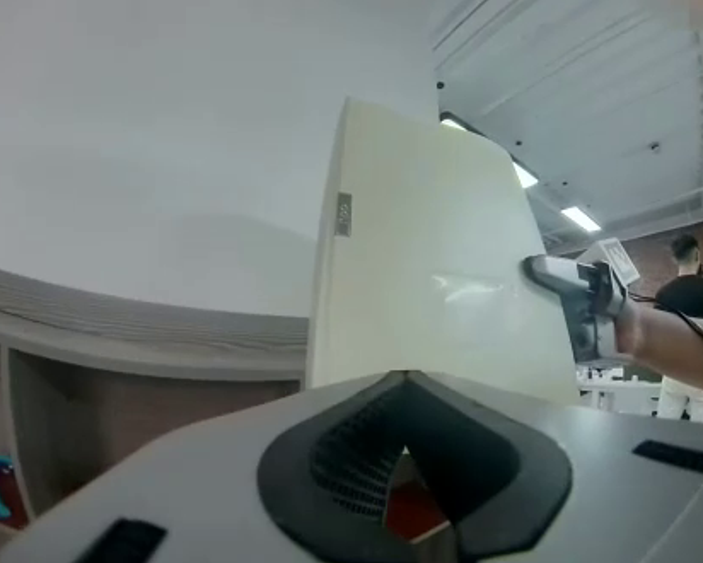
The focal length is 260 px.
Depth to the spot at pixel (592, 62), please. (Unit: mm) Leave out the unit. 871
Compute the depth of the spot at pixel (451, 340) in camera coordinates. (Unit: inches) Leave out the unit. 7.1
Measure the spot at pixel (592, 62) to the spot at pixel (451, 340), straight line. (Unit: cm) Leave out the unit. 225.3
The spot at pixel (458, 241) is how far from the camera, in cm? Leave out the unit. 21.1
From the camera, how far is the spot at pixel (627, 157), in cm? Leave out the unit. 163.1
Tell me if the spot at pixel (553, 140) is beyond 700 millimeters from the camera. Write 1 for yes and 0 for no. 1
